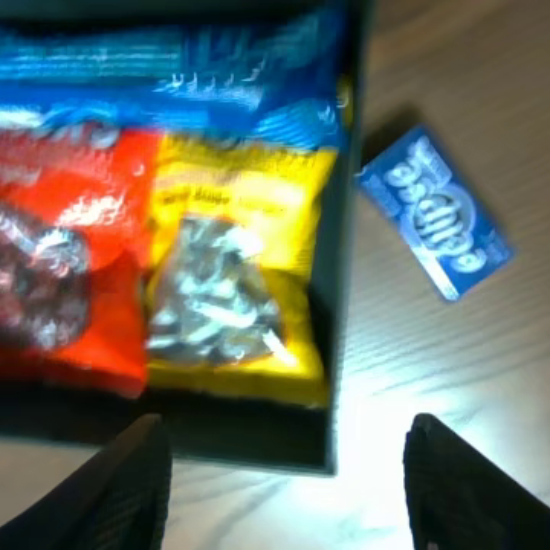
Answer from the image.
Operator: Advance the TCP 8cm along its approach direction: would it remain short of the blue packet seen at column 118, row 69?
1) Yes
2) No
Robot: 1)
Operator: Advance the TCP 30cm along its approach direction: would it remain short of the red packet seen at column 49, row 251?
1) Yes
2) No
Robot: 2)
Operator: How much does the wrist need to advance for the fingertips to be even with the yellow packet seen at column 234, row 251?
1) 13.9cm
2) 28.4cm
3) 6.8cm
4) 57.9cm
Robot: 1)
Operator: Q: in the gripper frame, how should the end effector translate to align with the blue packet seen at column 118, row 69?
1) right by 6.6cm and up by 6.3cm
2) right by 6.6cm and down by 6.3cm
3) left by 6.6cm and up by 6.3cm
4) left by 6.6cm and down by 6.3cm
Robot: 3)
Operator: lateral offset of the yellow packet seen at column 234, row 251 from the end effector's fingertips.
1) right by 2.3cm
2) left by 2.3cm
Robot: 2)
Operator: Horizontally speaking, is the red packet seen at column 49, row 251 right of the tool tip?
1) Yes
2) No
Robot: 2)
